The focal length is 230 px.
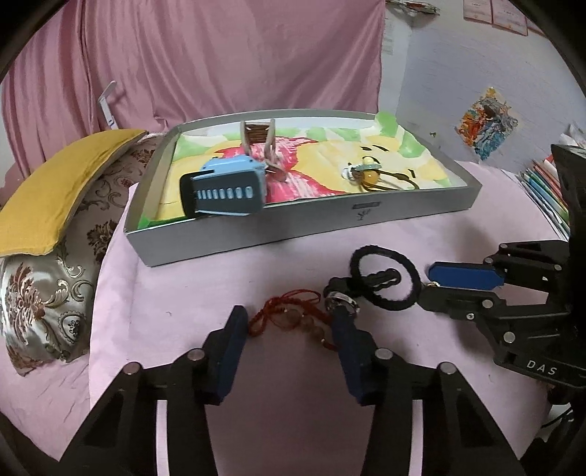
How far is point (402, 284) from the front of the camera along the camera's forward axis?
0.140 meters

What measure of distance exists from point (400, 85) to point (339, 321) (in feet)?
5.258

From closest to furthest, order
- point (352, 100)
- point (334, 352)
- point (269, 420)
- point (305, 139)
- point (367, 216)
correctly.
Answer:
point (269, 420), point (334, 352), point (367, 216), point (305, 139), point (352, 100)

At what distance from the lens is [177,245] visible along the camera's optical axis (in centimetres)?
13.2

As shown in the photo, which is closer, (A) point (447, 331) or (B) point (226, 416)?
(B) point (226, 416)

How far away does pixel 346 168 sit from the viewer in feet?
0.712

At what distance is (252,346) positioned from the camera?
0.112 meters

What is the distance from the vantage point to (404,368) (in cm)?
6.4

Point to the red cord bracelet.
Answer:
[293, 317]

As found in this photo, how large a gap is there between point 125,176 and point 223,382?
0.626 meters

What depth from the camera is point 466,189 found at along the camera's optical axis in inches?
6.56

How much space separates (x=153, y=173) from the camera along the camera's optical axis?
0.181 meters

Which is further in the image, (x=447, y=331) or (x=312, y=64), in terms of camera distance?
(x=312, y=64)

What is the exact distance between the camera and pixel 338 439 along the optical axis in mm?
80

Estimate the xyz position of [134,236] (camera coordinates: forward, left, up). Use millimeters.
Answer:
(115, 96, 12)

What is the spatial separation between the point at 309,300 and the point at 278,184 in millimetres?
117

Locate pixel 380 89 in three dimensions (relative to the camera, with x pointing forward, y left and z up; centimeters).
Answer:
(102.7, -56.0, 102.4)

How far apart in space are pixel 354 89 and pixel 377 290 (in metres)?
1.333
